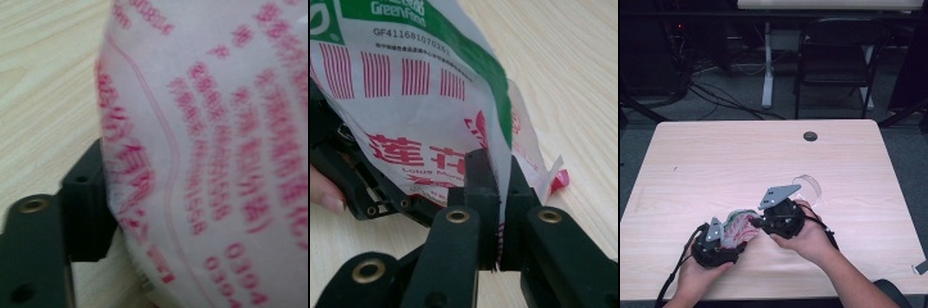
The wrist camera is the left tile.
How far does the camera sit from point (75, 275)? 0.097 m
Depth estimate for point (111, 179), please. 0.087 m
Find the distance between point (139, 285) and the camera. 0.094 m
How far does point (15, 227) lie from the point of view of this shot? 0.071 m
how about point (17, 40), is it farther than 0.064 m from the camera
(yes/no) yes
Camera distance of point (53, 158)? 0.119 m
